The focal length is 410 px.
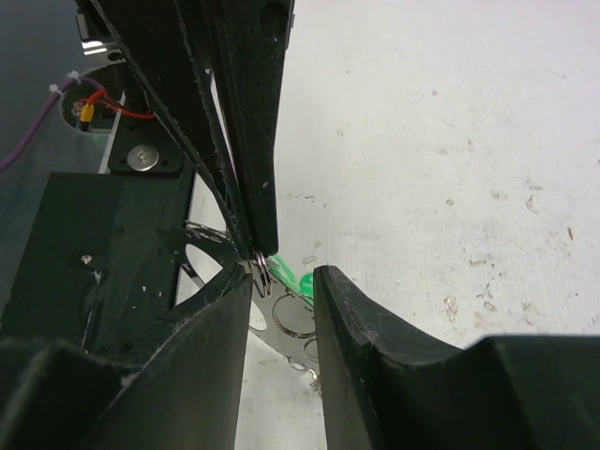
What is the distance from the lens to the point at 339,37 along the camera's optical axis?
0.481m

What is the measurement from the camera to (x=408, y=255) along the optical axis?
0.357m

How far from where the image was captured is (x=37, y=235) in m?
0.347

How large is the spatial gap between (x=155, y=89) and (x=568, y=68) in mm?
523

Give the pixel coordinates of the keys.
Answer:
(299,281)

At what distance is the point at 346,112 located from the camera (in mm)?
428

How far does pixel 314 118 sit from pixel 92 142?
0.738 ft

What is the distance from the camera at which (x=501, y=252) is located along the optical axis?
0.362 metres

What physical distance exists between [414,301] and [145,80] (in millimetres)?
288

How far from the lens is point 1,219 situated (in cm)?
35.6

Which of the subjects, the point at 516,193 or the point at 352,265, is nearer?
the point at 352,265

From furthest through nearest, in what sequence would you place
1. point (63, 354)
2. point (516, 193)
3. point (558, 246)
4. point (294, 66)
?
point (294, 66), point (516, 193), point (558, 246), point (63, 354)

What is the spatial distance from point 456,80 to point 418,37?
2.97 inches

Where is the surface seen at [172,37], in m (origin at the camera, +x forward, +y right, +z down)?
(0.100, -0.032, -0.047)

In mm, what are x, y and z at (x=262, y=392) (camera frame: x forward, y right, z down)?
(302, -28, 125)

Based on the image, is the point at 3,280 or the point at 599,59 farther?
the point at 599,59

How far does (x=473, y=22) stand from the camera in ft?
1.645

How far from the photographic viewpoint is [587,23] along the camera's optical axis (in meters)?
0.507

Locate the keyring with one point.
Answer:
(292,317)
